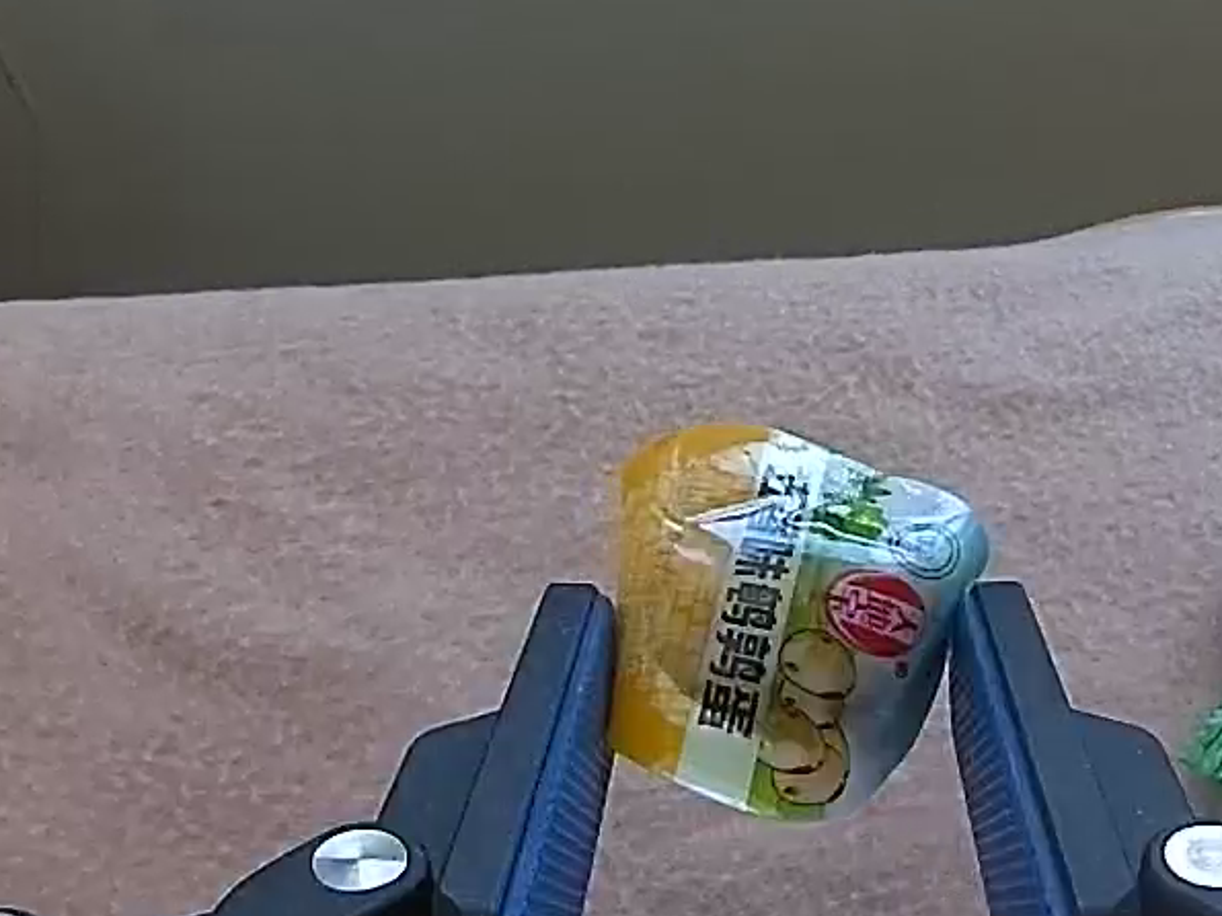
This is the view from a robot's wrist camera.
the yellow packet near (791, 584) broader than 0.05 metres
(A) Yes
(B) No
-> B
Please tell me whether the pink blanket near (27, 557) or the yellow packet near (791, 584) is farther from the camera.
(A) the pink blanket
(B) the yellow packet
-> A
